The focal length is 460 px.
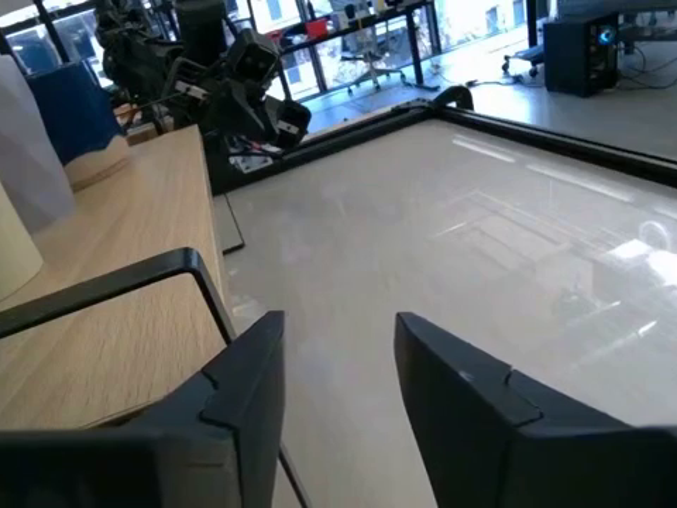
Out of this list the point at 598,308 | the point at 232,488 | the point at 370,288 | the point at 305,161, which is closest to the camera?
the point at 232,488

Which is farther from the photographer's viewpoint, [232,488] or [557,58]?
[557,58]

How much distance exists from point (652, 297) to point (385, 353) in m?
0.177

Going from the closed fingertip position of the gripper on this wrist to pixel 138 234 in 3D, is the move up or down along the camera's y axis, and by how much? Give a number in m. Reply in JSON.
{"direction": "up", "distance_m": 0.028}

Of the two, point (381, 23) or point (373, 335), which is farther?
point (381, 23)

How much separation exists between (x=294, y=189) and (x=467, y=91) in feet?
1.126

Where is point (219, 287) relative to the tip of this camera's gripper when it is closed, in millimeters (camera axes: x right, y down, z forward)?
(-42, -8, 39)

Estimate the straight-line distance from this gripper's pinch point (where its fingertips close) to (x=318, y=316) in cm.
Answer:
27.0

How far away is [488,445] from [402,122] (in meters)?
0.751

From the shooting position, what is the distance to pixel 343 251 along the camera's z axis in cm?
46.0

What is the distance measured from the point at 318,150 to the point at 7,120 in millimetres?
544

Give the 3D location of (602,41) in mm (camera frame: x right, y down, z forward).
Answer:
(1728, -1393, 3102)

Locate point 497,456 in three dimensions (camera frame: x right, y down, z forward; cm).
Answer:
(2.1, 2.7, 6.3)

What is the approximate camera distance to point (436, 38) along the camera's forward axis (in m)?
4.462

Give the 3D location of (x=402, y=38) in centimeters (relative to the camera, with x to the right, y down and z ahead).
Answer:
(60.2, -204.8, 439.6)

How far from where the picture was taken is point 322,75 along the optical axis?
428.5 cm

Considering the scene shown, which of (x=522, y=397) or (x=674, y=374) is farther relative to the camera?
(x=674, y=374)

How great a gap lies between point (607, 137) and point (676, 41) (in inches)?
45.00

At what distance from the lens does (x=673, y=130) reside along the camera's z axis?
242.3 centimetres

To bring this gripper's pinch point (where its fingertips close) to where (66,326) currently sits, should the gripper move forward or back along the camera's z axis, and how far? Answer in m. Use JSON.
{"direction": "forward", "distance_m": 0.040}

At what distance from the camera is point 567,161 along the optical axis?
0.512m

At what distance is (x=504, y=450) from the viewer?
61 mm

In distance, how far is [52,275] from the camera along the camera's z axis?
204 millimetres

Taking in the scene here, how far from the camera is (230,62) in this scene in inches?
19.39

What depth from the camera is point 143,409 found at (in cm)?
11.1

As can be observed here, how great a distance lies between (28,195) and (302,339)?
210 mm

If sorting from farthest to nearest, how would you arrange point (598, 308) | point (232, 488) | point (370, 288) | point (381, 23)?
point (381, 23), point (370, 288), point (598, 308), point (232, 488)
